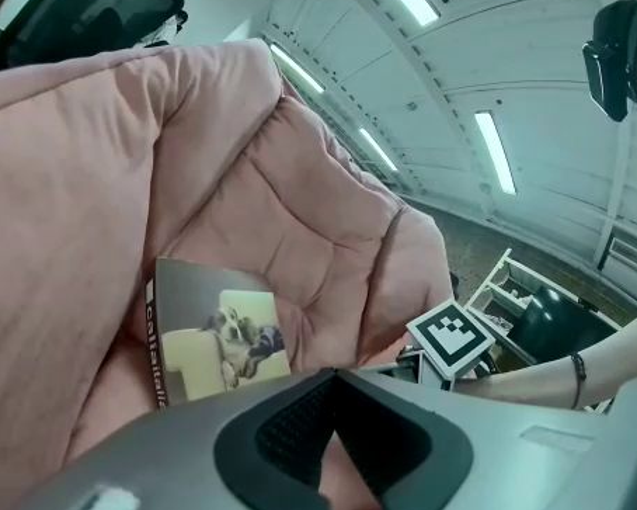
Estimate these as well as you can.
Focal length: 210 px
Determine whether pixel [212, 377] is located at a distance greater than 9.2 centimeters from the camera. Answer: yes
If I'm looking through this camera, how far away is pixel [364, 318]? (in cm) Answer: 43 centimeters
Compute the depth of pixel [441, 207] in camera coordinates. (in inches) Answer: 176 inches
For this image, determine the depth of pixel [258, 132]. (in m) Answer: 0.35 meters
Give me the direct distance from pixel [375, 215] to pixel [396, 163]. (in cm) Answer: 495 centimeters
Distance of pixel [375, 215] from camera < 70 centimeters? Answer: yes
